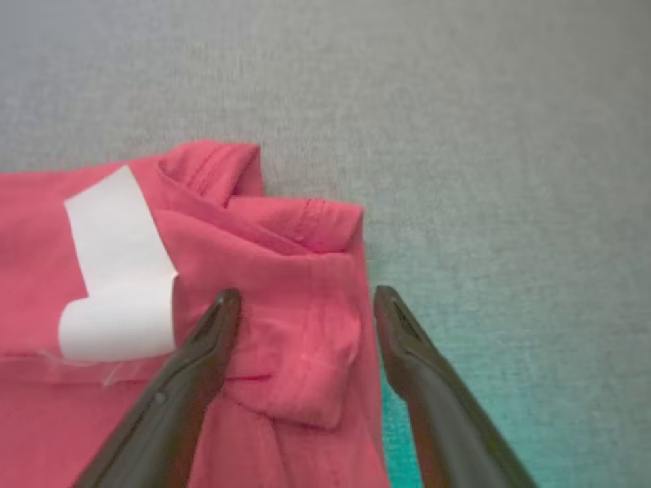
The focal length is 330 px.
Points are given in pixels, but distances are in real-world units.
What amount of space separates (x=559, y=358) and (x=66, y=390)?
0.15m

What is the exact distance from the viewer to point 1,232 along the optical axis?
95mm

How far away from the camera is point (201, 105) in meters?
0.15

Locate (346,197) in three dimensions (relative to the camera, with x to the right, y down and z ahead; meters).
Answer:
(0.008, -0.017, 0.129)

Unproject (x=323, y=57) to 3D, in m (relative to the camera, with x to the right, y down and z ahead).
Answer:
(-0.002, -0.092, 0.173)

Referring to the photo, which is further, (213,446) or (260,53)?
(260,53)

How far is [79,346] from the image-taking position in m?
0.08

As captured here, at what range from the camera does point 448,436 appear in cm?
6.1

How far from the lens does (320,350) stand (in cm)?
9.0

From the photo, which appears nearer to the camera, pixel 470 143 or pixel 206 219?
pixel 206 219

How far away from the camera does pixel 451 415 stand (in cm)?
6.4

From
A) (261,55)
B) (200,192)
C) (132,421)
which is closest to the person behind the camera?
(132,421)

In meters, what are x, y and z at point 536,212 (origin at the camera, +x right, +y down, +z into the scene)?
(0.079, -0.012, 0.132)

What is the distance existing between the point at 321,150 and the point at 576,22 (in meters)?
0.19

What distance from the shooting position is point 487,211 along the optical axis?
0.429 feet

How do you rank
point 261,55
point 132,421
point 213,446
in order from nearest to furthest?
point 132,421 → point 213,446 → point 261,55

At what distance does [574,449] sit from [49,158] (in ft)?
0.70

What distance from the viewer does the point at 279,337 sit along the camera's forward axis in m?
0.09

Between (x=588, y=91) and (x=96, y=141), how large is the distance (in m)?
0.23

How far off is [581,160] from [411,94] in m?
0.08

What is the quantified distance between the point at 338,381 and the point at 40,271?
3.71 inches

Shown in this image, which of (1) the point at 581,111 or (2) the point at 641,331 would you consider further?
(1) the point at 581,111

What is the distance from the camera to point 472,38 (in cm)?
19.0
